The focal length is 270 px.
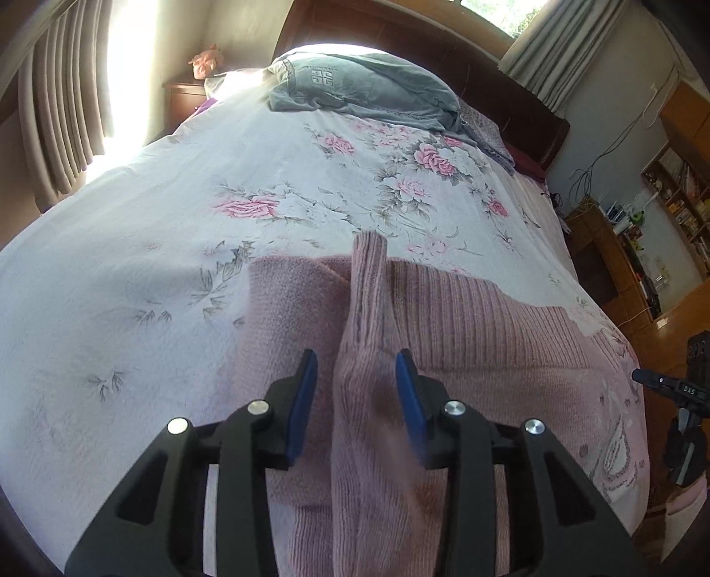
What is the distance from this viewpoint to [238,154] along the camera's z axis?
1.494 feet

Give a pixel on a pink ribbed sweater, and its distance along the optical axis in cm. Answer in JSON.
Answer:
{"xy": [466, 320], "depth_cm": 18.1}

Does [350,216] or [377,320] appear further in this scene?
[350,216]

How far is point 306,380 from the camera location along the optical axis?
9.8 centimetres

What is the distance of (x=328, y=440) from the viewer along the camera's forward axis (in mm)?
125

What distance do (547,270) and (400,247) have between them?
1.572 feet

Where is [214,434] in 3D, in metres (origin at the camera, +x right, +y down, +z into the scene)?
(-0.044, 0.045, 0.068)

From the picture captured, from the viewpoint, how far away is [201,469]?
59 millimetres

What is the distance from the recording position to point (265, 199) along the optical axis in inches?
15.40

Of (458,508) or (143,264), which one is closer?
(458,508)

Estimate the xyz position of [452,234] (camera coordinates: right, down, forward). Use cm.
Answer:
(21.3, -12.6, 57.1)

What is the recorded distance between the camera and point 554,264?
0.67 metres

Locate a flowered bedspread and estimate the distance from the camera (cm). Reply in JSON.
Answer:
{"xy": [266, 187], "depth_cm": 42.4}

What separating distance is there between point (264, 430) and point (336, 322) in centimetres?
8.9

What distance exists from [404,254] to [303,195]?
0.20m

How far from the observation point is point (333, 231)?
0.37 metres

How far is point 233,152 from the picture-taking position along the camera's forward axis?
1.487ft

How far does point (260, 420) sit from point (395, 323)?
0.11 m

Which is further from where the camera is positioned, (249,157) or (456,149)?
(456,149)
